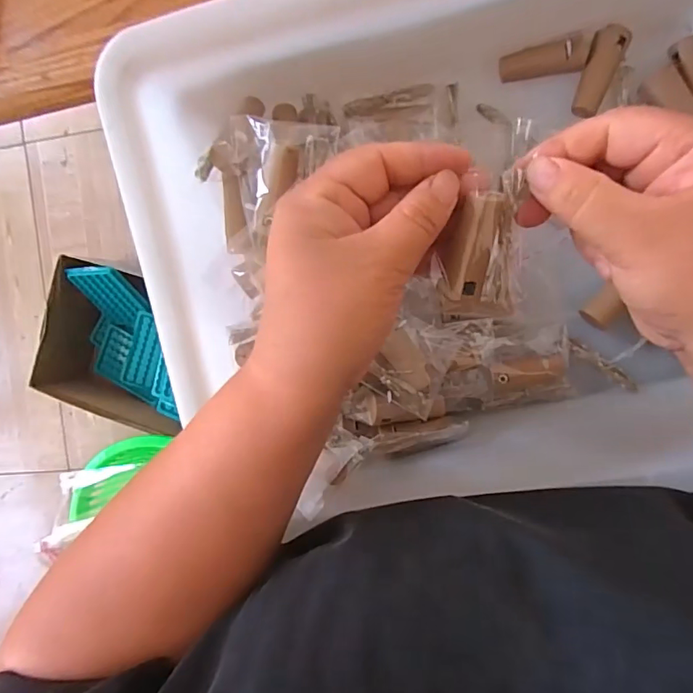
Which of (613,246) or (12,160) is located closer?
(613,246)

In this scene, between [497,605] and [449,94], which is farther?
[449,94]

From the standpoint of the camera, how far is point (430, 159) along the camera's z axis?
0.212 meters

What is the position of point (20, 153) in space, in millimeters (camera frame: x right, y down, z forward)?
(-598, -355, 917)

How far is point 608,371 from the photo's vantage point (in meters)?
0.342

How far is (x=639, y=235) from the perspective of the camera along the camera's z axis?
18.7 cm

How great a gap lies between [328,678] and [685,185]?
0.222 metres

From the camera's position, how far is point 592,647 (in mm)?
166

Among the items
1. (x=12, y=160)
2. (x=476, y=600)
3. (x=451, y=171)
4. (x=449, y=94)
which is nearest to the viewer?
(x=476, y=600)

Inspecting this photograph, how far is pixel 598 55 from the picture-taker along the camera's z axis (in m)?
0.309

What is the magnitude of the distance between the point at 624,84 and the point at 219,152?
25.9cm

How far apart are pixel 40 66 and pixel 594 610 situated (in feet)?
1.289

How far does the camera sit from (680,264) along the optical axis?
7.22 inches

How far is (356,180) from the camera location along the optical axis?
205 mm

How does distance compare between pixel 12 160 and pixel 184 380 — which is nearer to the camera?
pixel 184 380

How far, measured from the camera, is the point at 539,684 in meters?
0.164

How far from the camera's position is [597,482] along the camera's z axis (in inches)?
10.15

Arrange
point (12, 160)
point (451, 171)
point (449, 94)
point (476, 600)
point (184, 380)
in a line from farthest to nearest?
point (12, 160) → point (449, 94) → point (184, 380) → point (451, 171) → point (476, 600)

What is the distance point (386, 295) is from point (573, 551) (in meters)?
0.125

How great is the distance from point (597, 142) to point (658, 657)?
0.190 m

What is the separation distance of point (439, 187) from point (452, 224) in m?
0.022

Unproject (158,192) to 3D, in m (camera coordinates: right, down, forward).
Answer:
(-0.103, -0.085, 0.274)

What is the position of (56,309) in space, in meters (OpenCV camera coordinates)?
(-0.442, -0.056, 0.760)
